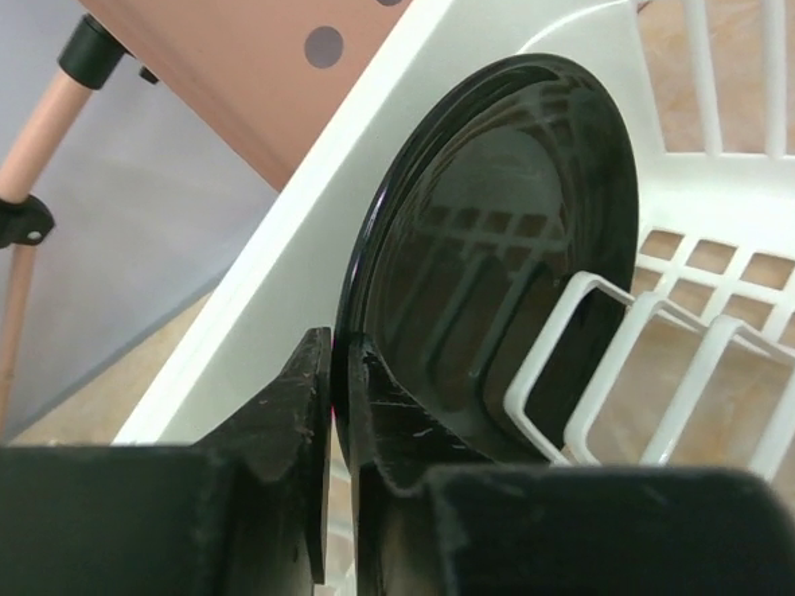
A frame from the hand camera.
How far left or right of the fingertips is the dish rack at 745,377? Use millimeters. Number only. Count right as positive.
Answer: +147
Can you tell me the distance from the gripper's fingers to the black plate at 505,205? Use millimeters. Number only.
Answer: 74
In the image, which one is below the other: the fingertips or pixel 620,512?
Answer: pixel 620,512
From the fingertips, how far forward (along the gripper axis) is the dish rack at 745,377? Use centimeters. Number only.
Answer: 2.4
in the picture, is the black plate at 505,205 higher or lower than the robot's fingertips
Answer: higher
